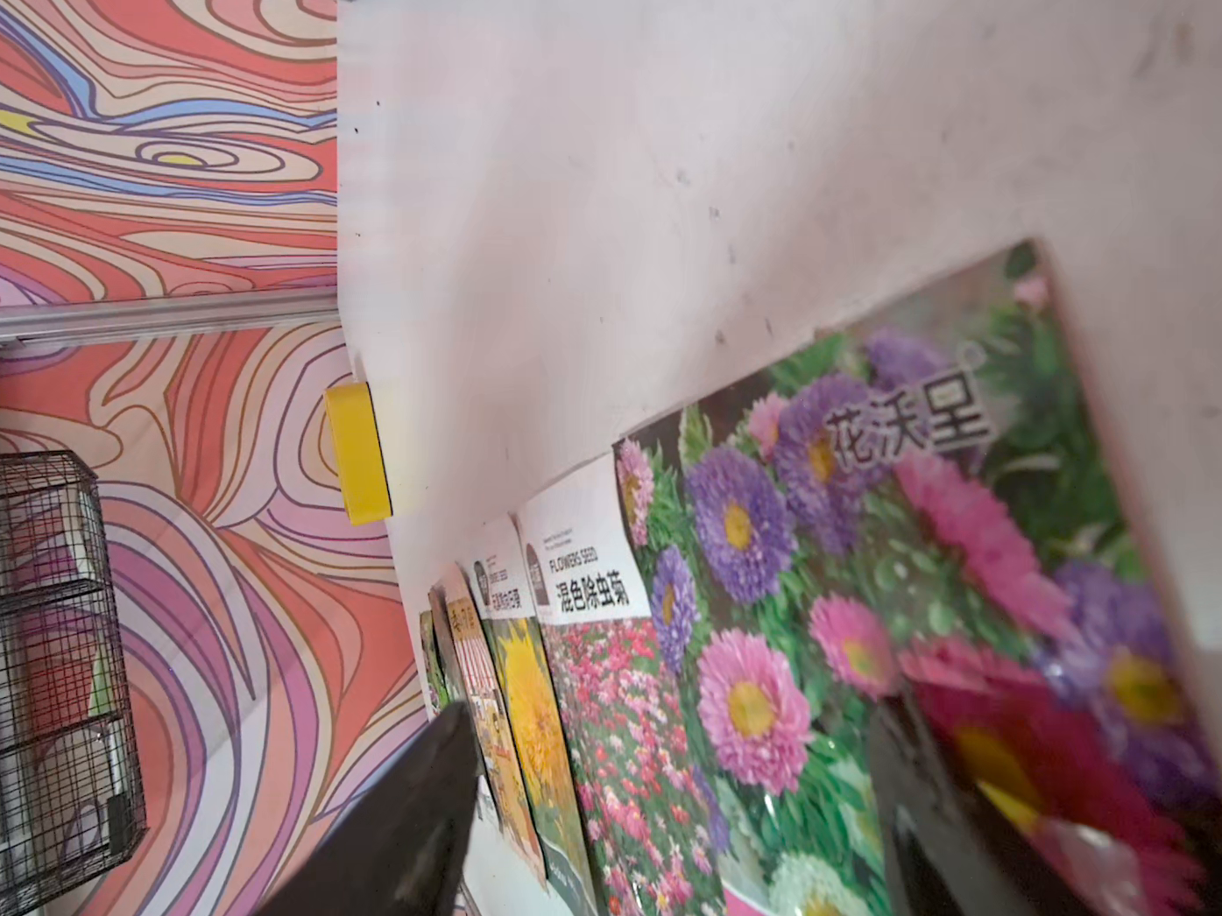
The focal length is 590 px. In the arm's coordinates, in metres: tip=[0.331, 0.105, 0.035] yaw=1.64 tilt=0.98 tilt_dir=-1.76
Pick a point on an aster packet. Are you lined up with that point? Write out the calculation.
Aster packet: pixel (869, 565)
Spot straight below the gripper: (811, 662)
Offset right in the image ≈ 0.011 m
Offset up in the image ≈ 0.024 m
Image right, in the arm's axes = (cos(yaw), sin(yaw)) = (cos(1.64), sin(1.64)) = (-0.069, 0.998)
Image up, in the arm's axes = (-sin(yaw), cos(yaw)) = (-0.998, -0.069)
Move = offset right · image right + offset up · image up = 0.011 · (-0.069, 0.998) + 0.024 · (-0.998, -0.069) = (-0.025, 0.009) m
New position = tip + move = (0.331, 0.105) + (-0.025, 0.009) = (0.306, 0.114) m
Distance to move = √((-0.025)² + 0.009²) = 0.027 m
Lined up (within 0.02 m)? 0.027 ≥ 0.02, so no
